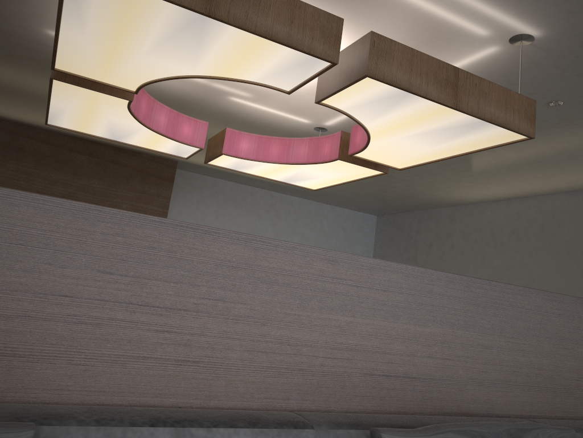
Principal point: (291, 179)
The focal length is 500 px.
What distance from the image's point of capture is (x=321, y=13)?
2223 millimetres

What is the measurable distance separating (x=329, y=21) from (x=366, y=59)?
9.6 inches

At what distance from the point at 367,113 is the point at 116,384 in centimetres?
207

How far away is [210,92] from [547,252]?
14.5 ft

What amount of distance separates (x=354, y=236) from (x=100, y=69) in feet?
22.3

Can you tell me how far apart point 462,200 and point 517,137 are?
14.6 ft

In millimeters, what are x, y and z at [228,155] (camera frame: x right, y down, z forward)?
(-505, -187, 4042)

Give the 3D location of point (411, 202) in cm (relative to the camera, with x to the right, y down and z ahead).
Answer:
(183, 35, 767)

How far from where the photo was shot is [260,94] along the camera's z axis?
4.31 meters

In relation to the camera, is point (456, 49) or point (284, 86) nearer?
point (284, 86)

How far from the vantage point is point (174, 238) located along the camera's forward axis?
3.65 ft

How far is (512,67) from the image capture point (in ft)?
10.7

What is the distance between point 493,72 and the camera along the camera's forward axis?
3.36 m

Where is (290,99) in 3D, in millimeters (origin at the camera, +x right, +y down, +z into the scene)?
(-12, -683, 4313)

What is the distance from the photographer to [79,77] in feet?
9.23

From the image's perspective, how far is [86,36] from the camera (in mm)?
2320

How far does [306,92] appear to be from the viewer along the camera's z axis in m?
4.12

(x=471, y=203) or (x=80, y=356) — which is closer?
(x=80, y=356)

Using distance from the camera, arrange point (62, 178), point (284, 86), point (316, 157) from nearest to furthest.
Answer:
1. point (284, 86)
2. point (316, 157)
3. point (62, 178)

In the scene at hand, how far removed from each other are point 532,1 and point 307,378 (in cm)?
229

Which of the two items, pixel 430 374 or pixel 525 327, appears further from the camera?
pixel 525 327

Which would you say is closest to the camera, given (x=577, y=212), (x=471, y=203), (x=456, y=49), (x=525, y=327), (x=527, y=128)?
(x=525, y=327)

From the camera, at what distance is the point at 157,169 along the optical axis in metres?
7.00
